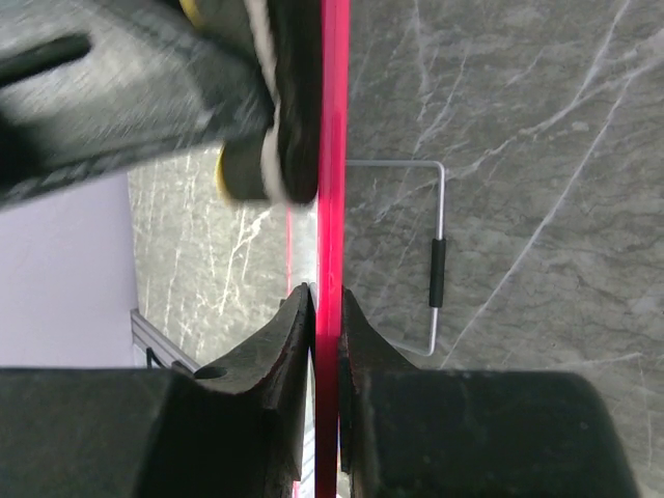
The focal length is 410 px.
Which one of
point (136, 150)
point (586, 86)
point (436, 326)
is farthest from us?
point (436, 326)

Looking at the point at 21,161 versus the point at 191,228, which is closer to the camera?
the point at 21,161

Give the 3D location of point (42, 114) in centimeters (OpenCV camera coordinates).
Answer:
(-5.8, -2.6, 7.8)

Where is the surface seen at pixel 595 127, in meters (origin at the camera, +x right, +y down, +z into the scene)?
(0.143, -0.067, 0.226)

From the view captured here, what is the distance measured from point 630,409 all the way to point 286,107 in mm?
270

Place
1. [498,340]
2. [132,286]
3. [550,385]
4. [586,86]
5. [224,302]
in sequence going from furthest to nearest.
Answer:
[132,286] > [224,302] > [498,340] > [586,86] > [550,385]

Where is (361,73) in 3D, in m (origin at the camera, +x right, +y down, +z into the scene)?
(0.017, -0.141, 0.330)

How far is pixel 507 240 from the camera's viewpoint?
27.1 centimetres

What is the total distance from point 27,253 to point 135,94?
76.2 cm

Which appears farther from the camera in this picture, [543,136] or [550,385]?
[543,136]

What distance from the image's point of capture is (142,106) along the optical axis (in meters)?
0.08

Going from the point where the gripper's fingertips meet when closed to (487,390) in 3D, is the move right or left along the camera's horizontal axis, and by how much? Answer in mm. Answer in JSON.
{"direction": "right", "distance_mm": 17}

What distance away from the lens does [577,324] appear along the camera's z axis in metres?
0.25

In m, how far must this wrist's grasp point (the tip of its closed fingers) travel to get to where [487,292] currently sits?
0.18

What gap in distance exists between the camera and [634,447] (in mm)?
239

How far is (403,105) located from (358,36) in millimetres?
72

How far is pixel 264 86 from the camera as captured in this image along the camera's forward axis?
76mm

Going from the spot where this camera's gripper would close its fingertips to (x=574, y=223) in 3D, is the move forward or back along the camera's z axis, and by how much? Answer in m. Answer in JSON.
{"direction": "forward", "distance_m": 0.093}

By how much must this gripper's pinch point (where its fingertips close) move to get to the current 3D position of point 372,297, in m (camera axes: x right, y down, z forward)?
(0.034, 0.026, 0.213)

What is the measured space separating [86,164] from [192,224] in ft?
1.70

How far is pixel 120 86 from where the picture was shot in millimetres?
75

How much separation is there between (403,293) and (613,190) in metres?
0.17

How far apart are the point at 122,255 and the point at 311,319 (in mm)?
780

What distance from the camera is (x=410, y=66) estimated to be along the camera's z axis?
299mm

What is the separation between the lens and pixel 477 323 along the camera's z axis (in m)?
0.30

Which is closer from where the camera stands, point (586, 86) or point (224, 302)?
point (586, 86)

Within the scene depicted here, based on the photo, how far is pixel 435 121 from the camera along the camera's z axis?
0.29m
